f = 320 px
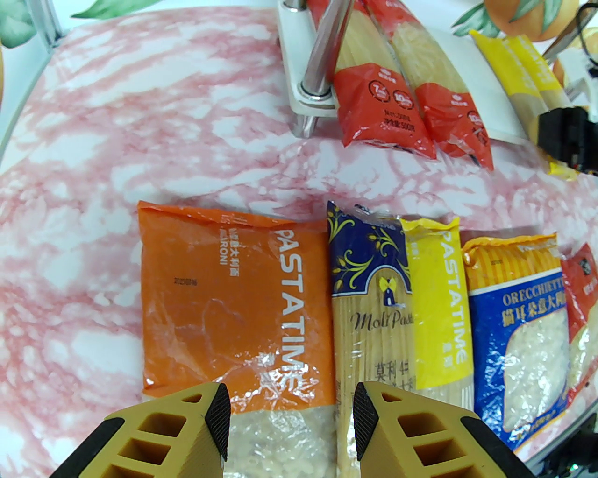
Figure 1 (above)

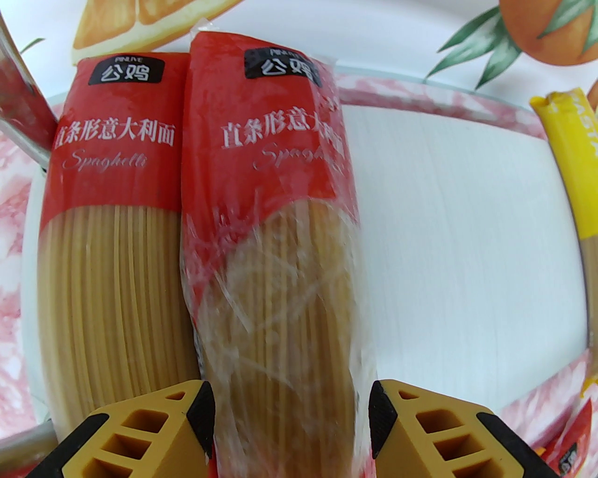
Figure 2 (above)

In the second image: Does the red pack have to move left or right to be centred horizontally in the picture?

Right.

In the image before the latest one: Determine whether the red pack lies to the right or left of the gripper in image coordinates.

Right.

